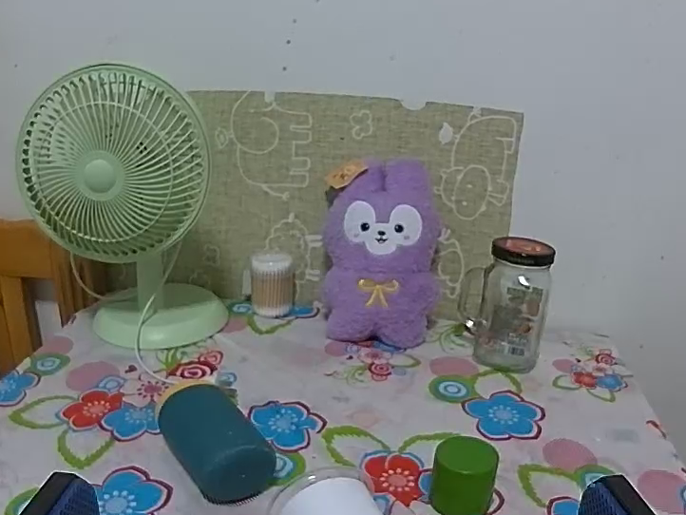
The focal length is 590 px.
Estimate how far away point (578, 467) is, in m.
0.485
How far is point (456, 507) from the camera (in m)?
0.424
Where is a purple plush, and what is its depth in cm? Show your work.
Position in the image: (381, 222)
Endpoints: (378, 337), (384, 162)
Apparent span = √((384 - 378)² + (337 - 162)²) = 175 px
Real span ≈ 21.6 cm
Distance = focal length · real span / apparent span = 590 · 21.6 / 175 = 72.8 cm
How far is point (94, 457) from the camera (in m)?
0.472
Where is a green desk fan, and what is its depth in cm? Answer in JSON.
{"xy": [112, 153], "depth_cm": 54.0}
